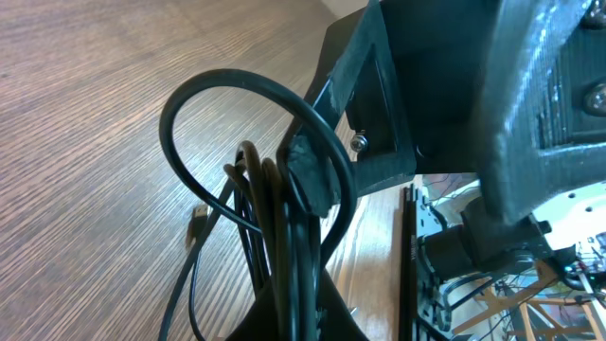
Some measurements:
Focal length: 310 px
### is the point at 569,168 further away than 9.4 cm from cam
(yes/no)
No.

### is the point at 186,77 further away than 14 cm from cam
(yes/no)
Yes.

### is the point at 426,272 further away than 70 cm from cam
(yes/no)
No.

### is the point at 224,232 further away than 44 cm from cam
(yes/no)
No.

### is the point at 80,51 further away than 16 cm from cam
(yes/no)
Yes.

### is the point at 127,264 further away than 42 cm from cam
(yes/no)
No.

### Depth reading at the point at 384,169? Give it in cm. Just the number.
10.5

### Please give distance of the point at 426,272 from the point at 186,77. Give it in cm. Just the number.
37.6

